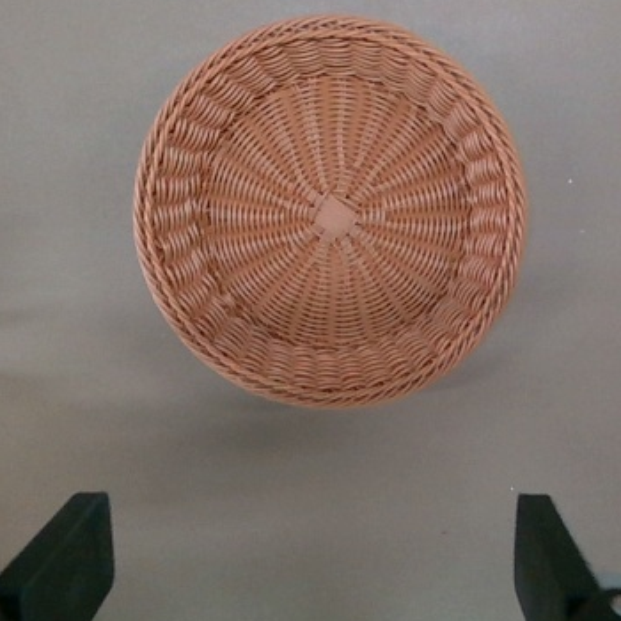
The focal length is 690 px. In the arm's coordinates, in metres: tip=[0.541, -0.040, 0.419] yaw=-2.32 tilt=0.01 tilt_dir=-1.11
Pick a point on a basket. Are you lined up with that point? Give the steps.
Basket: at (332, 203)
Where the gripper would land: (350, 271)
Offset right in the image ≈ -0.013 m
Offset up in the image ≈ 0.056 m
Image right, in the arm's axes = (cos(yaw), sin(yaw)) = (cos(-2.32), sin(-2.32)) = (-0.681, -0.732)
Image up, in the arm's axes = (-sin(yaw), cos(yaw)) = (0.732, -0.681)
Move = offset right × image right + offset up × image up = -0.013 × (-0.681, -0.732) + 0.056 × (0.732, -0.681) = (0.050, -0.029) m
New position = tip + move = (0.541, -0.040) + (0.050, -0.029) = (0.591, -0.069) m
Length of the move = √(0.050² + (-0.029)²) = 0.058 m
Lined up (within 0.02 m)? 0.058 ≥ 0.02, so no
